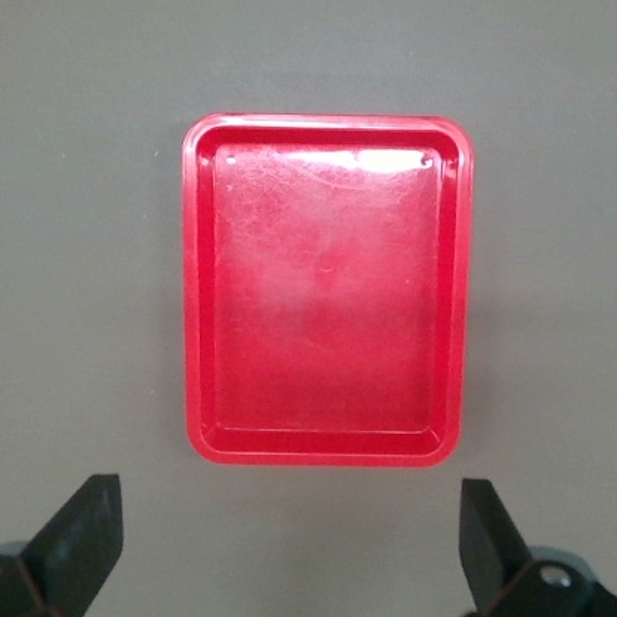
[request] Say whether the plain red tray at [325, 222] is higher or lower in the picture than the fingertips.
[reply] higher
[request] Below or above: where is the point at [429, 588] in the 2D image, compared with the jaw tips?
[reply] below
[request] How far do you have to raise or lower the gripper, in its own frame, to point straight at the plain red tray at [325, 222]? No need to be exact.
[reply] up by 7 cm
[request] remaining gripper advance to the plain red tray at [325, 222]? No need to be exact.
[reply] 40 cm
